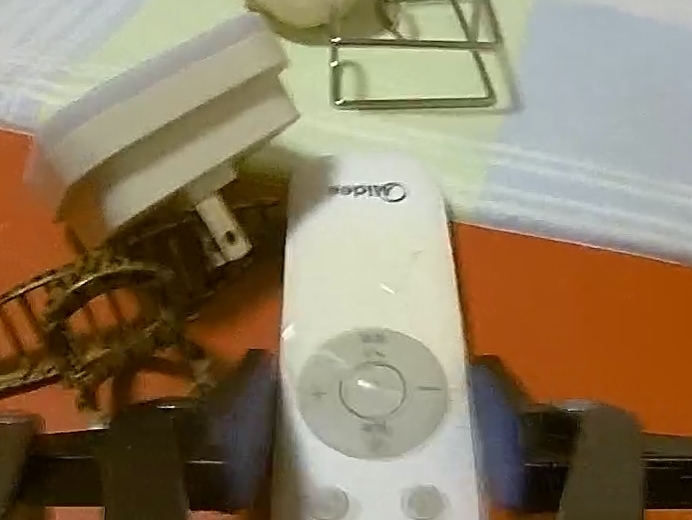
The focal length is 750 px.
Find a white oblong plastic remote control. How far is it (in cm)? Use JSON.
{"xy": [376, 491], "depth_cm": 12.2}
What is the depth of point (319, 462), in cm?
12.6
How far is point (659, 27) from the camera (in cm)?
28.0
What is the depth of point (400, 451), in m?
0.127
